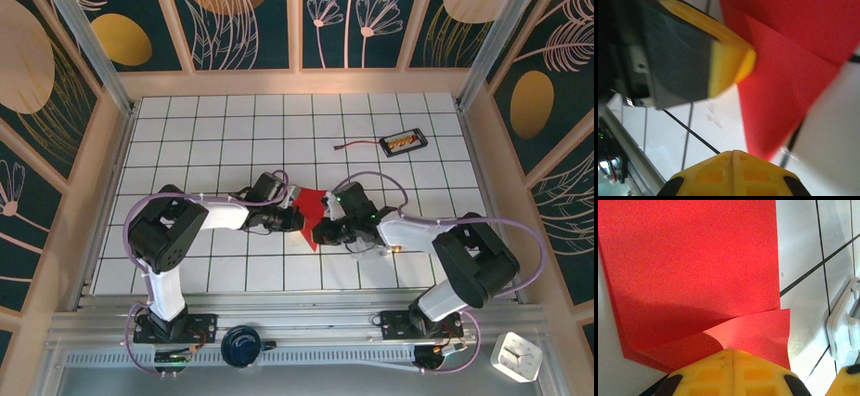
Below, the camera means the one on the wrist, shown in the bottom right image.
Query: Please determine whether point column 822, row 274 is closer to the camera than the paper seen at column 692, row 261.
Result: No
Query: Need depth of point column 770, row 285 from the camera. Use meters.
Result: 0.113 m
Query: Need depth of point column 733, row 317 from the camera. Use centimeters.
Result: 9.4 cm
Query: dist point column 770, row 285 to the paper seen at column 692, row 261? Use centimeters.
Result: 6.0 cm
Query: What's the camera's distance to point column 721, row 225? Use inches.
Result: 3.3 in
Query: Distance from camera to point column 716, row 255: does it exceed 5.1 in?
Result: No
